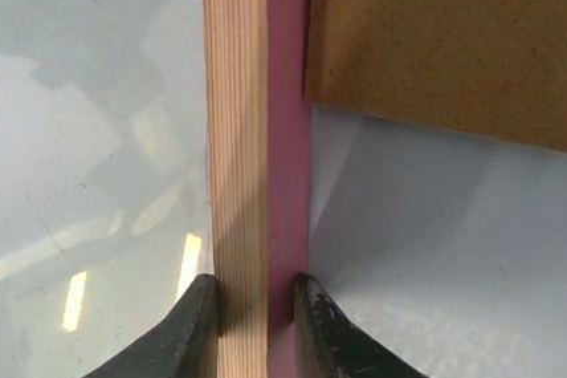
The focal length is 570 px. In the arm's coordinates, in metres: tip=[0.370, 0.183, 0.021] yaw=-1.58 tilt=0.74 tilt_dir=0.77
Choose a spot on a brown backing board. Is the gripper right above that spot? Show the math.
Brown backing board: at (502, 28)
Where the gripper would land: (258, 285)
Error right in the image ≈ 0.050 m
Error up in the image ≈ 0.065 m
Image right, in the arm's axes = (cos(yaw), sin(yaw)) = (cos(-1.58), sin(-1.58)) = (-0.009, -1.000)
Image up, in the arm's axes = (-sin(yaw), cos(yaw)) = (1.000, -0.009)
Move = error right · image right + error up · image up = 0.050 · (-0.009, -1.000) + 0.065 · (1.000, -0.009) = (0.065, -0.051) m
Goal = tip + move = (0.370, 0.183) + (0.065, -0.051) = (0.435, 0.132) m
Length of the move = √(0.065² + (-0.051)²) = 0.083 m
Lined up (within 0.02 m)? 0.083 ≥ 0.02, so no
